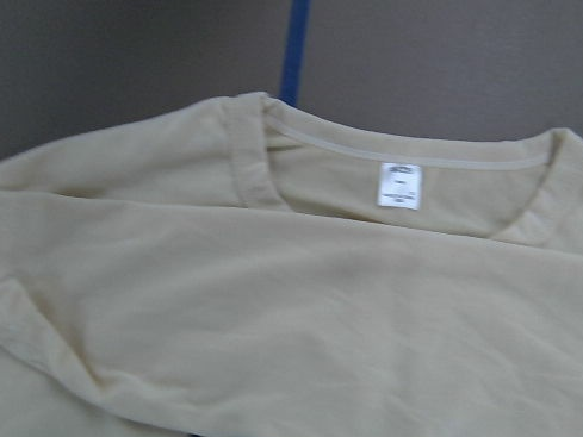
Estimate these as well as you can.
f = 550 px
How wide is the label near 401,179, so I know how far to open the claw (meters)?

0.021 m

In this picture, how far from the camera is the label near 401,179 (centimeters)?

29.3 cm

